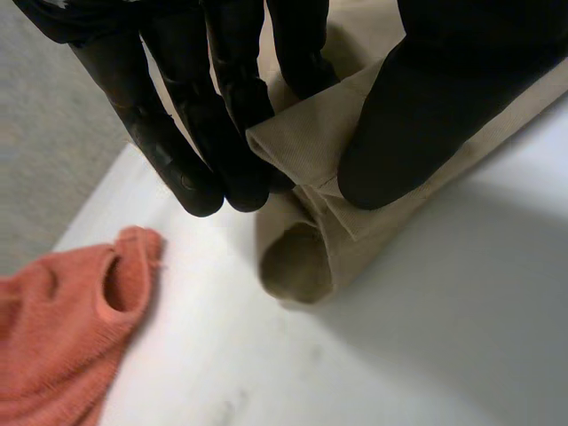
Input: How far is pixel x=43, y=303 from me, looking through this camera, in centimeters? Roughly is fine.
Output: 30 centimeters
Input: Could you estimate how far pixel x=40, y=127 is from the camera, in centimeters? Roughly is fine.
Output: 55 centimeters
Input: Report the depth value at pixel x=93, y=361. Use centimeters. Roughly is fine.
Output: 22 centimeters
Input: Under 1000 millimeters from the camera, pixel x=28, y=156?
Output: yes
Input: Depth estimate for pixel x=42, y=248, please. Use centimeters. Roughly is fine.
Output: 60 centimeters
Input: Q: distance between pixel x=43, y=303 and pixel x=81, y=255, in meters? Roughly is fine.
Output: 0.06 meters
